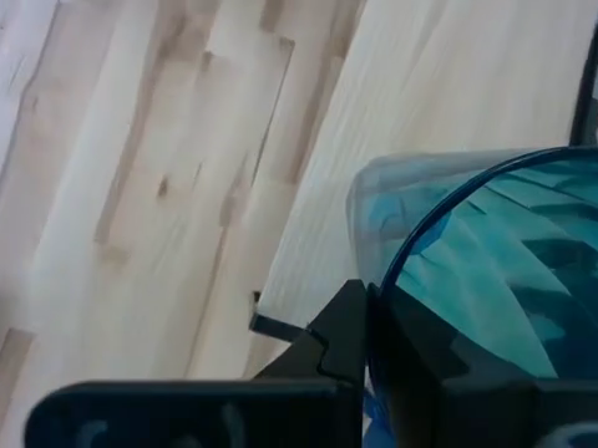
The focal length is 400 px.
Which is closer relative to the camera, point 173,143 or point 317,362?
point 317,362

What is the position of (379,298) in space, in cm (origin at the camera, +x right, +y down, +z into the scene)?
(1.9, 1.7, 9.1)

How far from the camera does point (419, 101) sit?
0.308 m

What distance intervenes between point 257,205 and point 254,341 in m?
0.142

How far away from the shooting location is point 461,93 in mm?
314

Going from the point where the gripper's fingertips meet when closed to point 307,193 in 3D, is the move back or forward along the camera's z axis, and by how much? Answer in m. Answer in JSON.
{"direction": "forward", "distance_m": 0.184}

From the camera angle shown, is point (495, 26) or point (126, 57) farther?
point (126, 57)

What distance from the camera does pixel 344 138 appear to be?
0.299 metres

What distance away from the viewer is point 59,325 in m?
0.401

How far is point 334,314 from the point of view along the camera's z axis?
0.270 ft

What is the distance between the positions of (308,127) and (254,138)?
60 mm

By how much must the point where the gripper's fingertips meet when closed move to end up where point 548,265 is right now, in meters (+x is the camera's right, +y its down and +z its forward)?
(0.066, -0.006, 0.022)

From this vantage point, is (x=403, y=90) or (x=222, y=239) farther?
(x=222, y=239)

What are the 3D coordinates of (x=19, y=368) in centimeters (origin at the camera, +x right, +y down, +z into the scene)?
(-26.0, 13.6, 39.5)

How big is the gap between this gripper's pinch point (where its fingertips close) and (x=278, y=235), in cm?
32.8

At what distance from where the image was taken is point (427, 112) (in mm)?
309

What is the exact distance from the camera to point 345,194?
295 millimetres

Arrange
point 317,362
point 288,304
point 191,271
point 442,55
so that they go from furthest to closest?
1. point 191,271
2. point 442,55
3. point 288,304
4. point 317,362

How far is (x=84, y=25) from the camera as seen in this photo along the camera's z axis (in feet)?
1.388

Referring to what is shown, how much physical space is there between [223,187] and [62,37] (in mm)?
214

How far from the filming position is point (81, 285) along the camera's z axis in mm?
406

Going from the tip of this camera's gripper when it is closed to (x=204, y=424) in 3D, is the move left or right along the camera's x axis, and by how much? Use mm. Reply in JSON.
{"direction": "left", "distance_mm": 27}

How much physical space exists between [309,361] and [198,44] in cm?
44.3

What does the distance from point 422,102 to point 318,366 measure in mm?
289

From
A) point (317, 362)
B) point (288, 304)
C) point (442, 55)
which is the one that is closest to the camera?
point (317, 362)

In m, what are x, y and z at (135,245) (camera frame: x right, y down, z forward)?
(-0.162, 0.022, 0.415)

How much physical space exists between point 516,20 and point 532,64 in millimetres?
39
